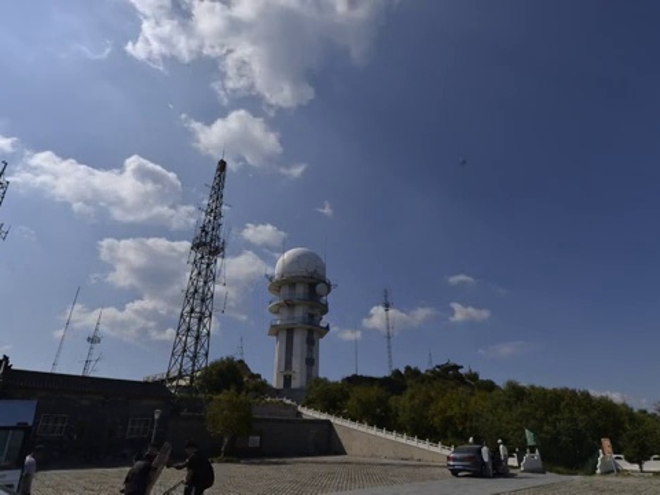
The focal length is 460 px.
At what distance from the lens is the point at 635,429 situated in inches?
1415

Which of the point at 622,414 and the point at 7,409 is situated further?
the point at 622,414

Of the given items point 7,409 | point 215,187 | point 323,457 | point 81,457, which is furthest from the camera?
point 215,187

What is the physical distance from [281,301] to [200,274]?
81.5 feet

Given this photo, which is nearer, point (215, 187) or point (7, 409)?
point (7, 409)

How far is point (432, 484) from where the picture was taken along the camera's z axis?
17.2 m

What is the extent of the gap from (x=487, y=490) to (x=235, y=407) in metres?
20.1

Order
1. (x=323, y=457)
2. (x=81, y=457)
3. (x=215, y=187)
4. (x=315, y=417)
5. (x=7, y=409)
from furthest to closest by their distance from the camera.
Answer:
(x=215, y=187), (x=315, y=417), (x=323, y=457), (x=81, y=457), (x=7, y=409)

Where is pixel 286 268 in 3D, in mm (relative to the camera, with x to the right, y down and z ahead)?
(-6906, 3516, 74074)

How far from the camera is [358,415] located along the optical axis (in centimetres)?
4553

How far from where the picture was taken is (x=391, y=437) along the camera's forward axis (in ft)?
115

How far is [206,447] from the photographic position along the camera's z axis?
3318 centimetres

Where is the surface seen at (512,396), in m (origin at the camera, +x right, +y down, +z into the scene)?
(14.47, 11.88, 36.25)

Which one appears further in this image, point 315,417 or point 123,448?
point 315,417

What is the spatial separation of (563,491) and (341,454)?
1052 inches

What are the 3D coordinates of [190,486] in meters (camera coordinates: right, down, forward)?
(-2.60, 4.47, 8.65)

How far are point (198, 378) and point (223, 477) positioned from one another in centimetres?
3393

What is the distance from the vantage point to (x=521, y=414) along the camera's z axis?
102 feet

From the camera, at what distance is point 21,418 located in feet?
32.7

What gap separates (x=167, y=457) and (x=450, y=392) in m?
40.7

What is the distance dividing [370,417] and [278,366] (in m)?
28.5

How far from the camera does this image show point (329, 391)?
177 ft

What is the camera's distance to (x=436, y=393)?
146 feet
